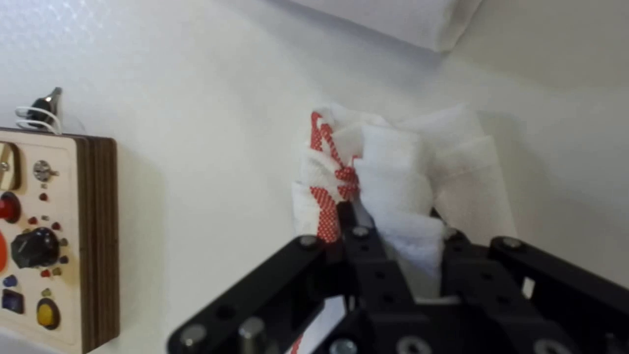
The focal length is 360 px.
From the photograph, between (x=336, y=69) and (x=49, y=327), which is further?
(x=49, y=327)

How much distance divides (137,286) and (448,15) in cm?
25.7

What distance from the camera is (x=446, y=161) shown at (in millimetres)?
158

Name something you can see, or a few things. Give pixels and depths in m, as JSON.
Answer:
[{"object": "red-striped white towel", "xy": [395, 180], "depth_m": 0.138}]

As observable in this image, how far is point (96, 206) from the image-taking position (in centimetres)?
24.1

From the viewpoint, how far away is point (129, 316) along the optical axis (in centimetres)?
26.5

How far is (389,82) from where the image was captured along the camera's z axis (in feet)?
0.58

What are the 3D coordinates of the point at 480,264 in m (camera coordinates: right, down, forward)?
(0.048, 0.025, 0.104)

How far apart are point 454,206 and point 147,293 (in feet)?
0.71

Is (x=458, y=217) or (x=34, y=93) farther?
(x=34, y=93)

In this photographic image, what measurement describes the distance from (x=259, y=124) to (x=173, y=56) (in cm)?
7.4

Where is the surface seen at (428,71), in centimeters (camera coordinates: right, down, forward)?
(5.4, -5.1, 17.1)

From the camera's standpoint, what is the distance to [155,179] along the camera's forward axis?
0.24 metres

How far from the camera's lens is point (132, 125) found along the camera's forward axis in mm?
244

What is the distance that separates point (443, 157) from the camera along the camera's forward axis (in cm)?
15.8

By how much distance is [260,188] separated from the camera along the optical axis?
0.21 metres

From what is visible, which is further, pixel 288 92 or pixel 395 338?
pixel 288 92

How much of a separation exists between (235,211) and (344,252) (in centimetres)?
11.2
